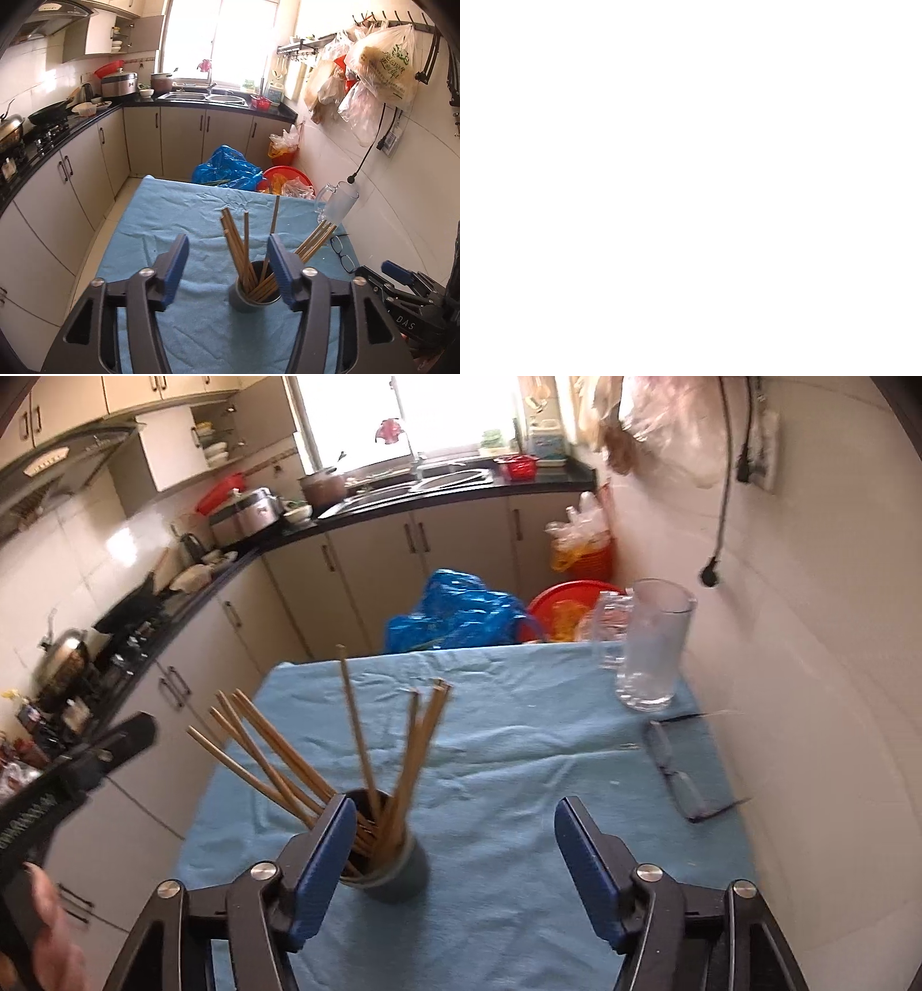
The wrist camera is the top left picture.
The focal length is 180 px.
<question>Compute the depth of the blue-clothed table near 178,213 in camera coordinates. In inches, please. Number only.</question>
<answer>18.3</answer>
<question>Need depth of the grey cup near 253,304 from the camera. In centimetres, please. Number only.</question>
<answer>23.7</answer>
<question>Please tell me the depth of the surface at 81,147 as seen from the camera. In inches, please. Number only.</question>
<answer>29.9</answer>
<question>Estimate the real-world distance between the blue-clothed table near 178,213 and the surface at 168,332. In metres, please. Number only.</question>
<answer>0.308</answer>
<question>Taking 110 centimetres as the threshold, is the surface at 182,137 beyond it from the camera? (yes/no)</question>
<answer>yes</answer>
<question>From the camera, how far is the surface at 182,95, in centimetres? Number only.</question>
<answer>139.1</answer>
